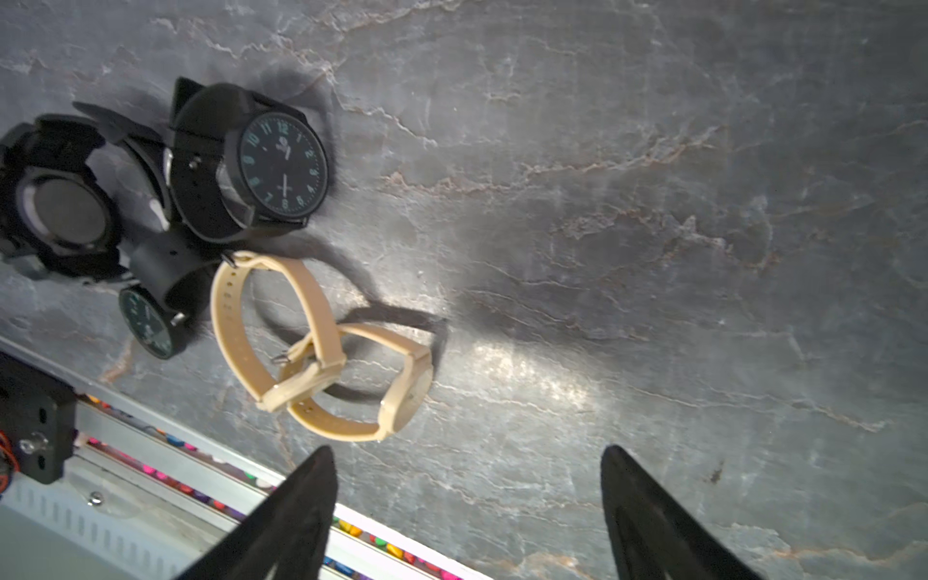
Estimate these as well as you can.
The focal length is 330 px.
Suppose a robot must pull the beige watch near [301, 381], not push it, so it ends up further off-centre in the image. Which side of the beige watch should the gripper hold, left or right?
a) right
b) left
b
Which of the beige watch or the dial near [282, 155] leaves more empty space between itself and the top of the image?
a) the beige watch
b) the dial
a
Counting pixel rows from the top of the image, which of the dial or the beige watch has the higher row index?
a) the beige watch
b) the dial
a
